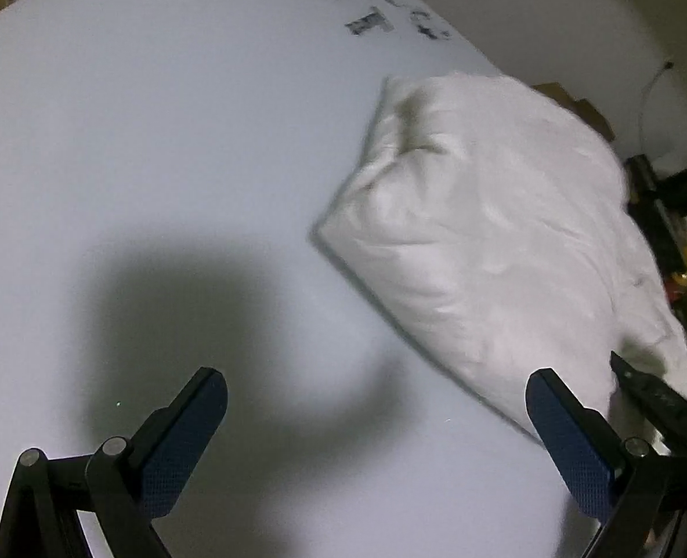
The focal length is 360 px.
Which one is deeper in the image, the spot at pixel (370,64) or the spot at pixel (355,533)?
The spot at pixel (370,64).
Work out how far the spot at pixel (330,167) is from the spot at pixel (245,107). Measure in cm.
6.7 cm.
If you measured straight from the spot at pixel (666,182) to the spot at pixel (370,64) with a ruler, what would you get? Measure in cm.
170.3 cm.
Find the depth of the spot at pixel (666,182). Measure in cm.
108.8 cm.
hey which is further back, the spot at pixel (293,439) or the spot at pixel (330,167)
The spot at pixel (330,167).
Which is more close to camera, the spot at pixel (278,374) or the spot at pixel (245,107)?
The spot at pixel (278,374).
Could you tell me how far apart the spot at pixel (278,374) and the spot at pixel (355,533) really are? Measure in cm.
8.8 cm.
